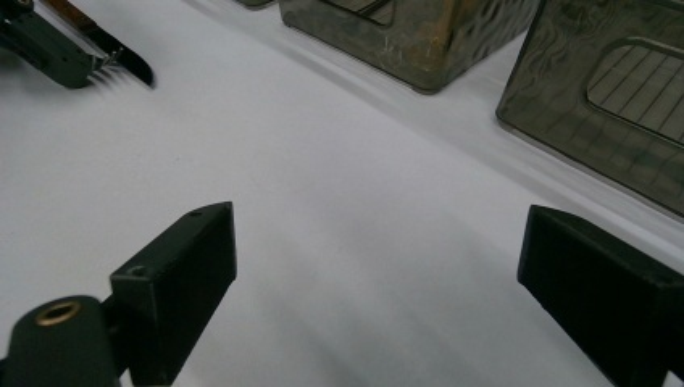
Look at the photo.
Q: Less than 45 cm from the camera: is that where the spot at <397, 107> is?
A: Yep
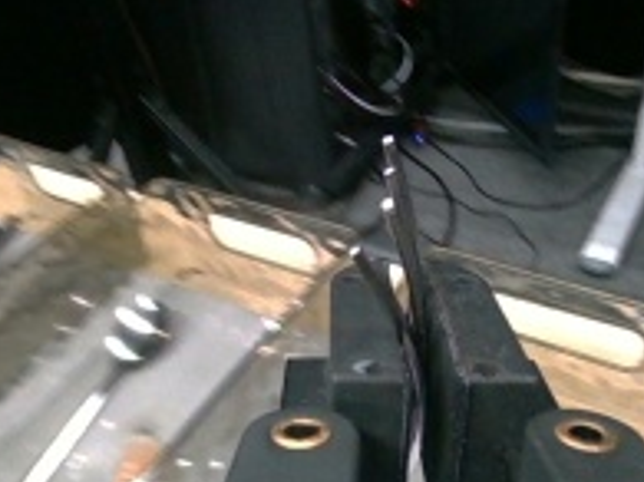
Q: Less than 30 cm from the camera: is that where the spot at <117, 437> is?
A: Nope
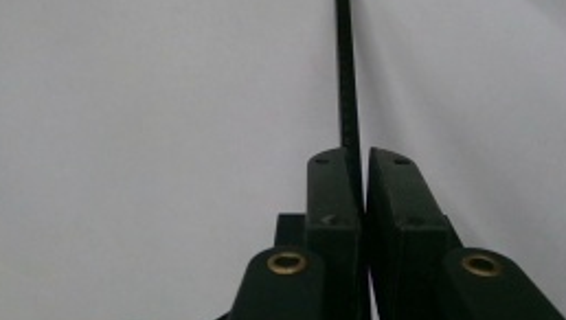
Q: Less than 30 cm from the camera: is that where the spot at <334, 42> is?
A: Yep
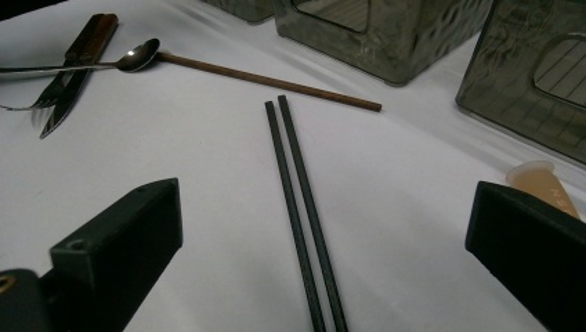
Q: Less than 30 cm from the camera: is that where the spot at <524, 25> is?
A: Yep
